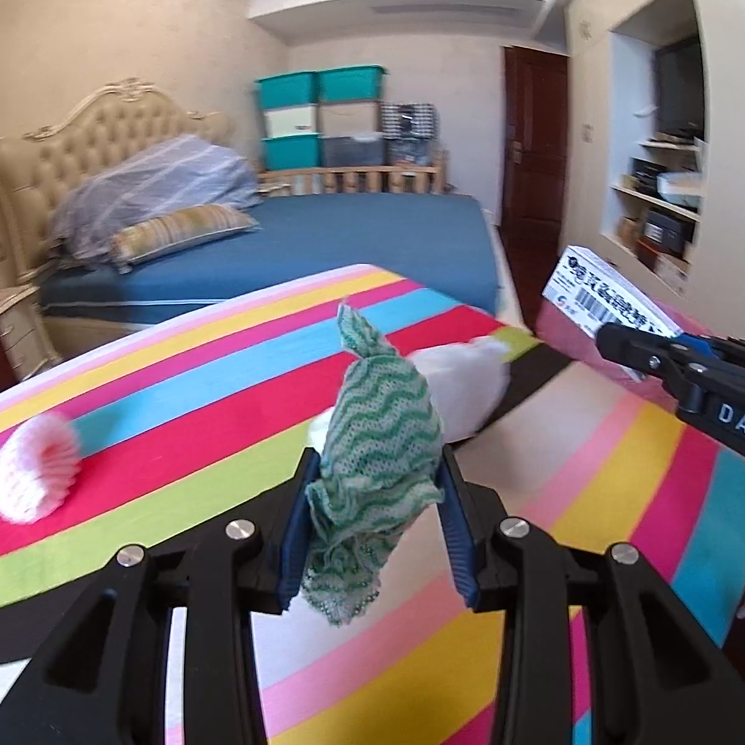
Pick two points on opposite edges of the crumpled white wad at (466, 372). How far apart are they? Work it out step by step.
Physical span ≈ 5.5 cm
Edges: (453, 343), (487, 417)
Span in the image = √((487 − 453)² + (417 − 343)²) = 81 px
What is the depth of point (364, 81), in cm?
259.1
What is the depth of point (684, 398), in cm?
10.6
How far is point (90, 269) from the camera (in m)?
1.178
